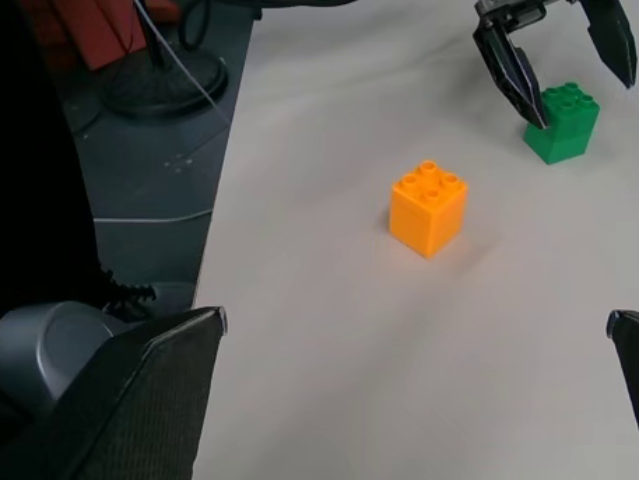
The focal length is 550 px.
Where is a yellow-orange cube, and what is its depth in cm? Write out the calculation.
Pixel: (427, 207)
Endpoints: (407, 244), (445, 171)
Apparent size = √((445 - 407)² + (244 - 171)²) = 82 px
Real size ≈ 4.6 cm
Distance = focal length · real size / apparent size = 550 · 4.6 / 82 = 30.9 cm
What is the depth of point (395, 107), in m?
0.42
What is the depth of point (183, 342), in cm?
8.1
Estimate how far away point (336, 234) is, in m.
0.33
